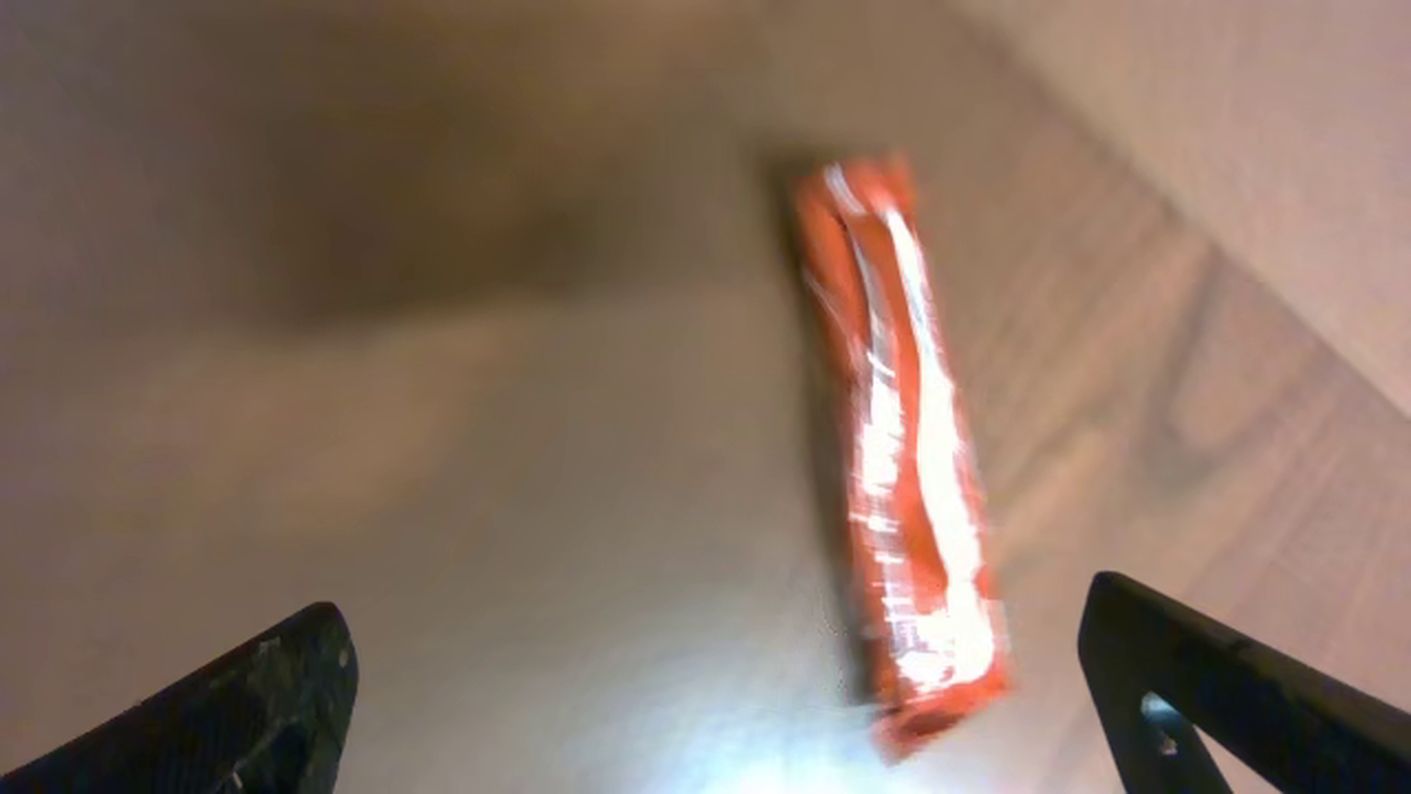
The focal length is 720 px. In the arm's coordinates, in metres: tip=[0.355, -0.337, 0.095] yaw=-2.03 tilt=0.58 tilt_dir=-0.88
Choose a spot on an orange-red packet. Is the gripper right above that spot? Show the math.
Orange-red packet: pixel (905, 466)
Where the gripper would land: (598, 551)
Gap right in the picture: about 0.090 m
Gap up in the picture: about 0.025 m
Picture right, in the arm's axes = (cos(yaw), sin(yaw)) = (cos(-2.03), sin(-2.03)) = (-0.443, -0.896)
Picture up, in the arm's axes = (-sin(yaw), cos(yaw)) = (0.896, -0.443)
Move = gap right * picture right + gap up * picture up = 0.090 * (-0.443, -0.896) + 0.025 * (0.896, -0.443) = (-0.017, -0.092) m
Target = tip + move = (0.355, -0.337) + (-0.017, -0.092) = (0.338, -0.429) m
Length of the move = sqrt((-0.017)^2 + (-0.092)^2) = 0.094 m
Lined up (within 0.02 m)? 0.094 >= 0.02, so no
